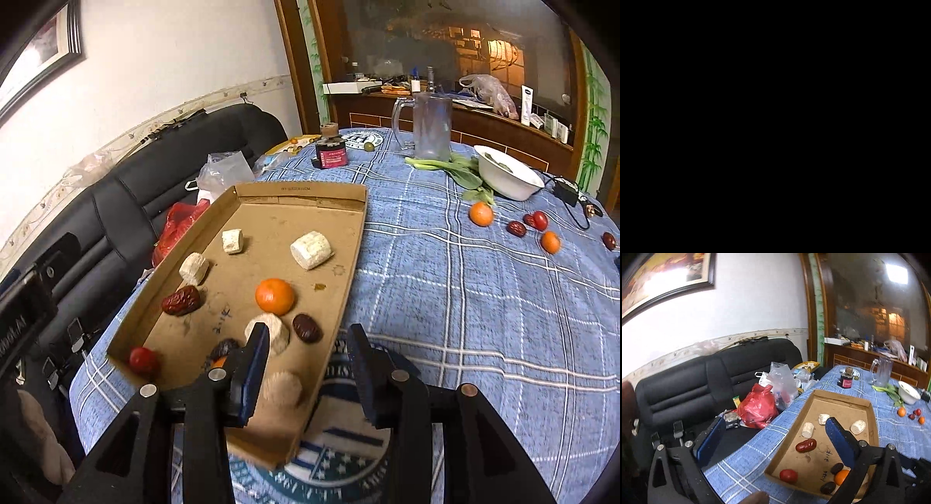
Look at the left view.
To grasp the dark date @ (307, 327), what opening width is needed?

The breadth of the dark date @ (307, 327) is about 1.9 cm.

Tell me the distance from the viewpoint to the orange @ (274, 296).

The distance from the camera to the orange @ (274, 296) is 19.8 cm.

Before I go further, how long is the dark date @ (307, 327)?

At its longest, the dark date @ (307, 327) measures roughly 2.8 cm.

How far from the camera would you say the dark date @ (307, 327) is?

Seen from the camera, the dark date @ (307, 327) lies at a depth of 18.4 cm.

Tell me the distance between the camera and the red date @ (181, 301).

Relative to the camera, the red date @ (181, 301) sits at a depth of 21.5 cm.

